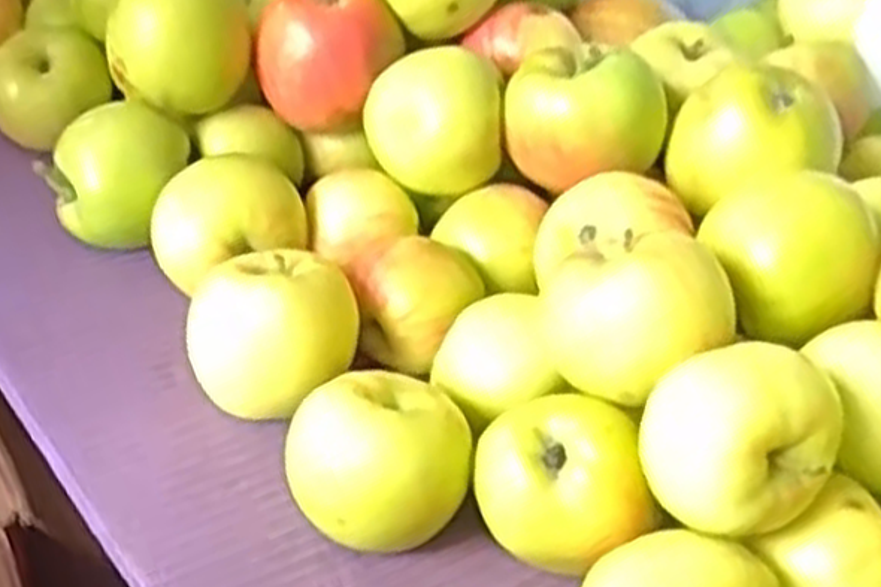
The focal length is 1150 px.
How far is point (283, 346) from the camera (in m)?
0.433
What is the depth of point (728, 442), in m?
0.336
